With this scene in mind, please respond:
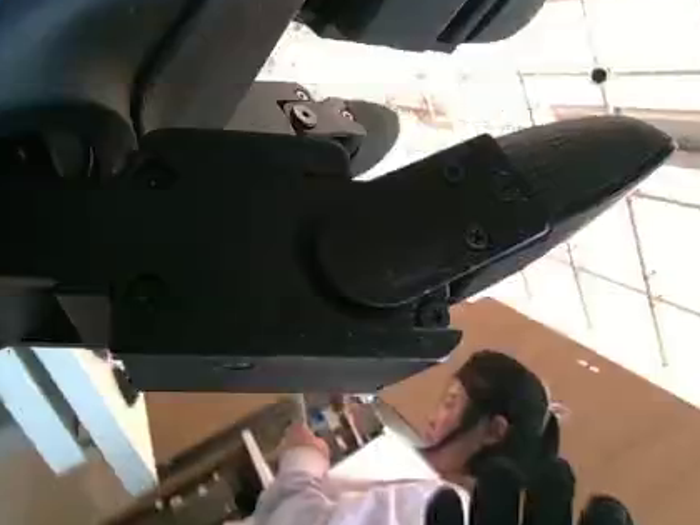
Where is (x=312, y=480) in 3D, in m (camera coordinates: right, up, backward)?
(-0.057, -0.330, -0.994)

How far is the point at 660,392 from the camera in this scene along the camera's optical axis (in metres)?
2.47

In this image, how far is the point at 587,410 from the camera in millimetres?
2479

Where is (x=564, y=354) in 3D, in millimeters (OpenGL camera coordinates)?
(917, -393, -2842)

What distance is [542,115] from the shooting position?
314.8cm

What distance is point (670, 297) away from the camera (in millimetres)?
2850

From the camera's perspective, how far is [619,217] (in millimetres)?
2947

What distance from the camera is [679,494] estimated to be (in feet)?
6.67

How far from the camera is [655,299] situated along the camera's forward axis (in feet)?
9.53

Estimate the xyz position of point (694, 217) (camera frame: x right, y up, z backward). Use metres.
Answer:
(1.362, 0.179, -2.618)

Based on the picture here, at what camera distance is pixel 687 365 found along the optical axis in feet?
9.36

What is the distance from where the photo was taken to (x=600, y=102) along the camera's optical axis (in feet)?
9.21
